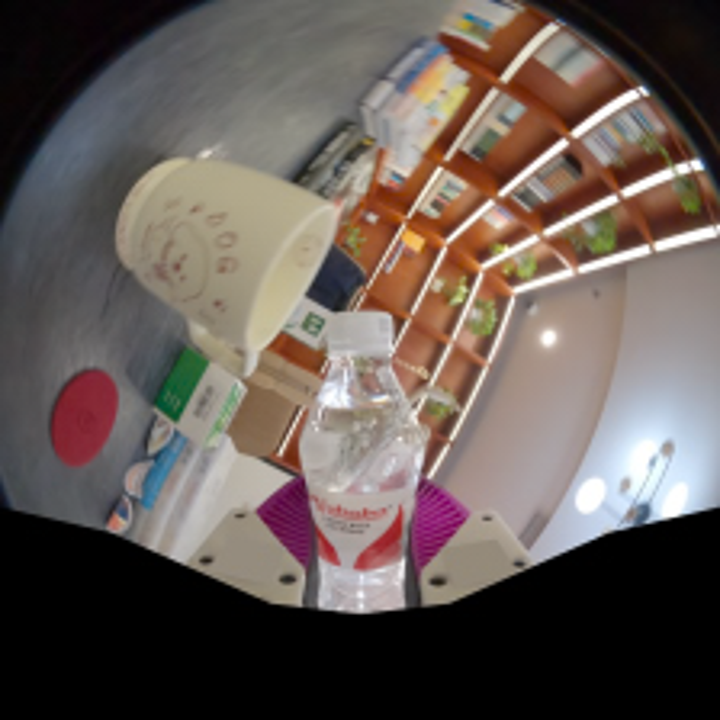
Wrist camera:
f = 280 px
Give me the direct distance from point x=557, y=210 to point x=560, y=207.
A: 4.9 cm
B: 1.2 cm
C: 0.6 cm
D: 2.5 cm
A
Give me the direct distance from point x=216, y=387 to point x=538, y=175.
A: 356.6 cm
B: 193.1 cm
B
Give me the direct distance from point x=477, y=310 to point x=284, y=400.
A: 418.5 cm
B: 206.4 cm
B
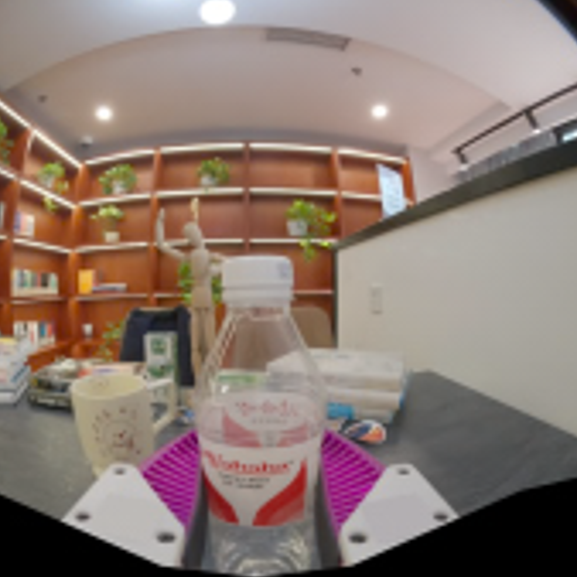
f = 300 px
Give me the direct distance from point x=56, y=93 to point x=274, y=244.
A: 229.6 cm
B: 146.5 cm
A
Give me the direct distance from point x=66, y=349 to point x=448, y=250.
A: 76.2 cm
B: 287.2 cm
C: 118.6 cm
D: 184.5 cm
B
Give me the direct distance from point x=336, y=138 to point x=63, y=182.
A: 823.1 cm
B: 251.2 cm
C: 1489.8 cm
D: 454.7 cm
B
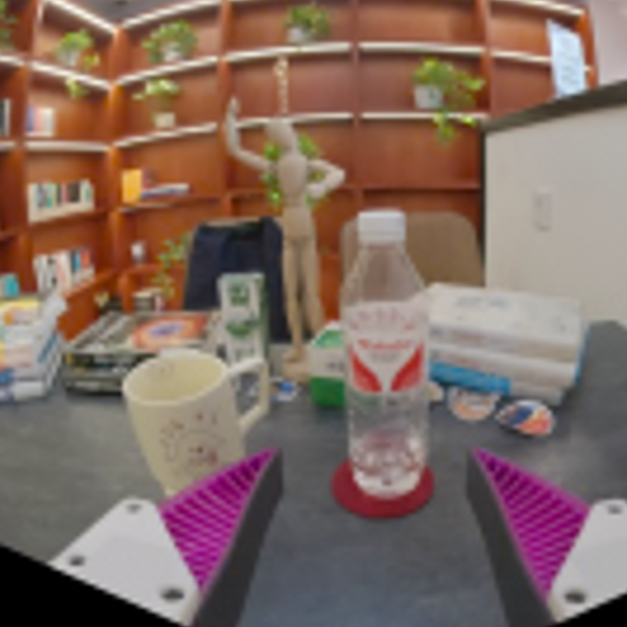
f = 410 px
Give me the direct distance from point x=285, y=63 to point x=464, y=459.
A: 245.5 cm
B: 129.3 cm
A
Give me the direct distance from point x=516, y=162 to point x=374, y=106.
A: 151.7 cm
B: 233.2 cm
A
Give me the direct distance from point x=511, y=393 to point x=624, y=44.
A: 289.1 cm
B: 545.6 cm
A
